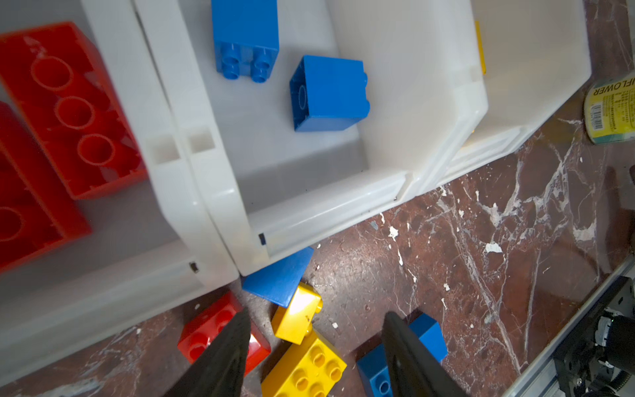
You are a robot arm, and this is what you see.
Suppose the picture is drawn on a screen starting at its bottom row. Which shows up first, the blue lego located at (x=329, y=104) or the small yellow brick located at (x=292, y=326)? the small yellow brick
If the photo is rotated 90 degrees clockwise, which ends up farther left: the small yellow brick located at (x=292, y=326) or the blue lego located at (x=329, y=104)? the small yellow brick
